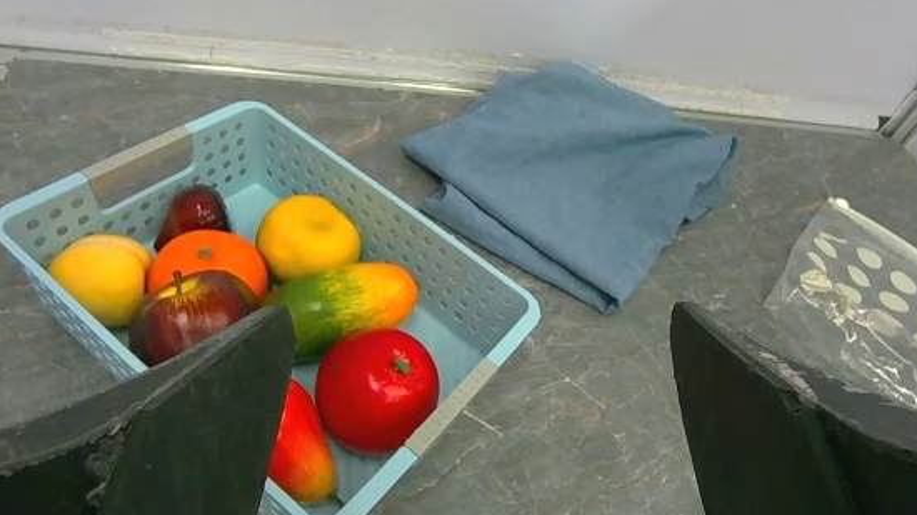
Rotating the picture 90 degrees counterclockwise, which would sit farther left, the yellow fruit located at (305, 235) or the red fruit located at (375, 380)? the yellow fruit
In the camera image, the dark red apple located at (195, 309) is present on which side of the red fruit located at (375, 380): right or left? left
Would moving the red fruit located at (375, 380) a bit to the right, as the camera sees it, bring it sideways closer to the dark red apple? no
Viewed upside down, would the yellow fruit located at (305, 235) look higher in the photo than the red fruit located at (375, 380)? no
In a left-right flipped copy of this image, is the gripper to the right or left of the yellow fruit located at (305, 235)? left
